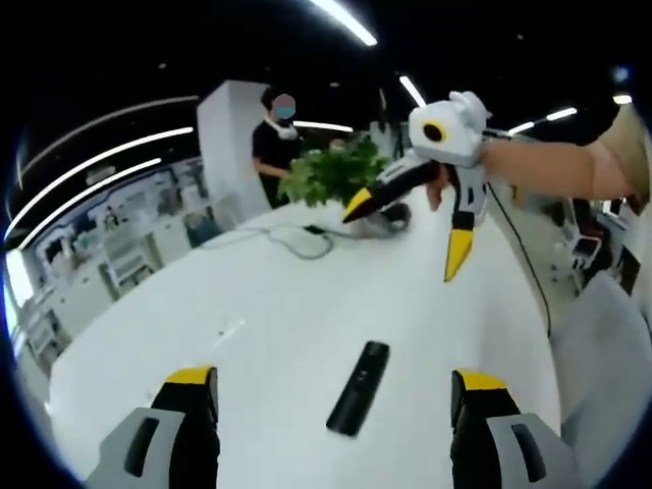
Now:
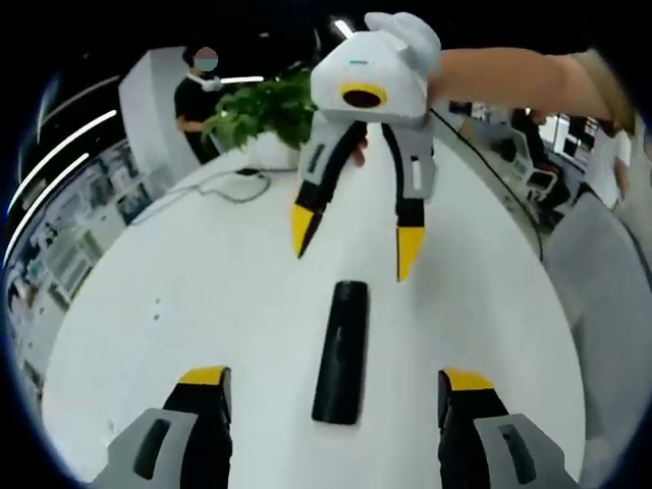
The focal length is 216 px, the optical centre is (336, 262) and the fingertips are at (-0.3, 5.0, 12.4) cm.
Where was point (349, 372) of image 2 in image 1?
[360, 401]
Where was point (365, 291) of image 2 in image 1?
[386, 351]
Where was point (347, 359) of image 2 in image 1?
[361, 392]
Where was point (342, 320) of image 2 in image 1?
[365, 367]
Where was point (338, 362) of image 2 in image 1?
[355, 393]
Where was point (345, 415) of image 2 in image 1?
[350, 429]
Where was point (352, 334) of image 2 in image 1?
[370, 378]
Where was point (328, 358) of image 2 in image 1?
[348, 389]
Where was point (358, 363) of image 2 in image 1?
[368, 396]
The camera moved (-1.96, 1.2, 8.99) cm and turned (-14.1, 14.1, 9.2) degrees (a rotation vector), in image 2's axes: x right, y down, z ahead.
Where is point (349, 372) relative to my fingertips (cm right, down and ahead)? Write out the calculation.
Same point in image 1: (360, 401)
Lens distortion: too large to triangulate
Depth by eye: about 17.2 cm
Right of the camera: about 1.2 cm
Down from the camera: about 9.7 cm
Offset = (right, down, depth) - fingertips = (1.2, 9.7, 17.2) - (-0.3, 5.0, 12.4) = (1.5, 4.7, 4.8) cm
Would closing now pinch that exact spot? no
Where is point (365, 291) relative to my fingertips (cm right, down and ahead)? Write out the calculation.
Same point in image 1: (386, 351)
Lens distortion: too large to triangulate
Depth by eye: about 23.9 cm
Right of the camera = (x - centre x) * depth / focal length = (365 - 336) * 23.9 / 216 = 3.2 cm
Down from the camera = (y - centre y) * depth / focal length = (291 - 262) * 23.9 / 216 = 3.2 cm
Offset = (right, down, depth) - fingertips = (3.2, 3.2, 23.9) - (-0.3, 5.0, 12.4) = (3.5, -1.8, 11.5) cm
Would closing now pinch that exact spot? no
